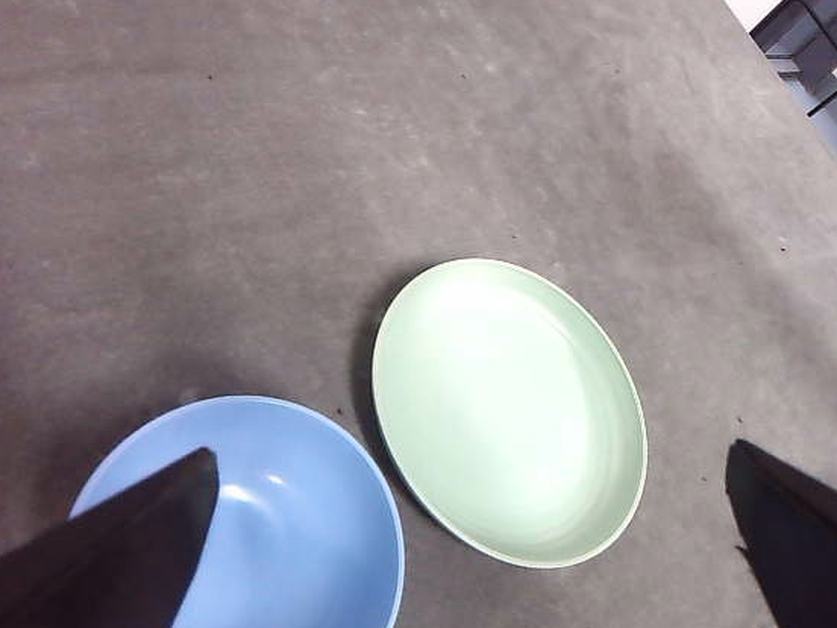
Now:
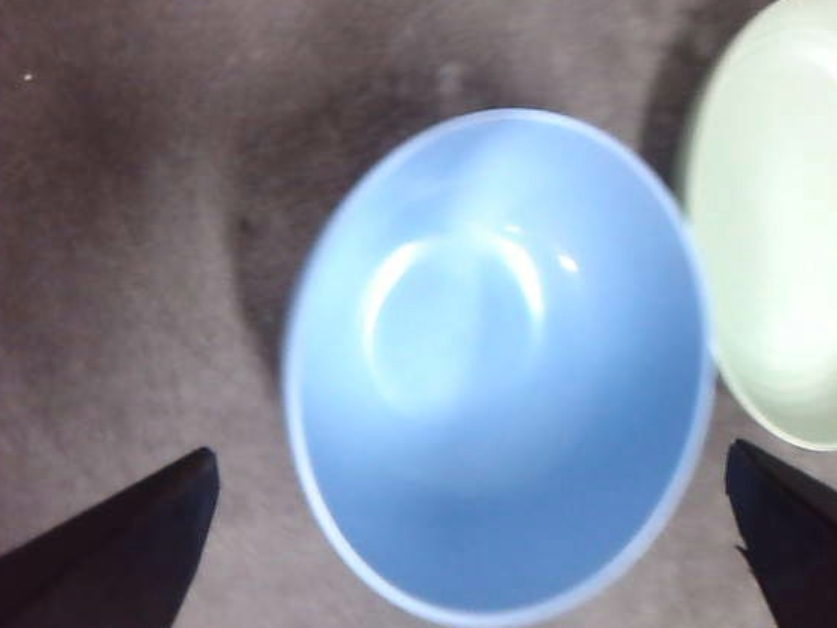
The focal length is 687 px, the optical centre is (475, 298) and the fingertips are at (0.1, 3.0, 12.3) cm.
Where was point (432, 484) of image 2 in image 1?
out of view
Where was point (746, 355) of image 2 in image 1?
[494, 516]
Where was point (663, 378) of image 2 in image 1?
[373, 559]
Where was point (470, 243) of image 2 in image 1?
[219, 496]
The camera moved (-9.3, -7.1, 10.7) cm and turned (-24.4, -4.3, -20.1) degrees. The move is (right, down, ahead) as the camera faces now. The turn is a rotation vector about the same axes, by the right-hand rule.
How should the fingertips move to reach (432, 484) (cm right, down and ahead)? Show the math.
In image 1: out of view, so can't triangulate
Depth ≈ 21.7 cm
Right of the camera = (x − centre x) × depth ÷ focal length = (432 − 475) × 21.7 ÷ 687 = -1.4 cm
Down from the camera = (y − centre y) × depth ÷ focal length = (484 − 298) × 21.7 ÷ 687 = 5.9 cm
Offset = (right, down, depth) − fingertips = (-1.4, 5.9, 21.7) − (0.1, 3.0, 12.3) = (-1.5, 2.9, 9.4) cm
If I closed now, would that point be between the fingertips? no
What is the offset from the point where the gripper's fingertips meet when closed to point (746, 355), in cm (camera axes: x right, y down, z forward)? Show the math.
In image 1: (494, 516)
Lens distortion: small
Without the rotation = (494, 516) rotated by (24.4, 4.3, 20.1) degrees = (521, 224)
Disparity in x = 521 − 746 = -225 px
Pixels from centre = 521 − 475 = 46 px
Depth = (focal length × move right − pixels from centre × move ahead) ÷ disparity = (687 × (-9.3) − 46 × 10.7) ÷ (-225) = (-6389.1 − 492.2) ÷ (-225) = -6881.3 ÷ (-225) = 30.6 cm
Right of the camera = (x − centre x) × depth ÷ focal length = (746 − 475) × 30.6 ÷ 687 = 12.1 cm
Down from the camera = (y − centre y) × depth ÷ focal length = (355 − 298) × 30.6 ÷ 687 = 2.5 cm
Offset = (right, down, depth) − fingertips = (12.1, 2.5, 30.6) − (0.1, 3.0, 12.3) = (12.0, -0.5, 18.3) cm
If I closed now, would that point be between the fingertips? no
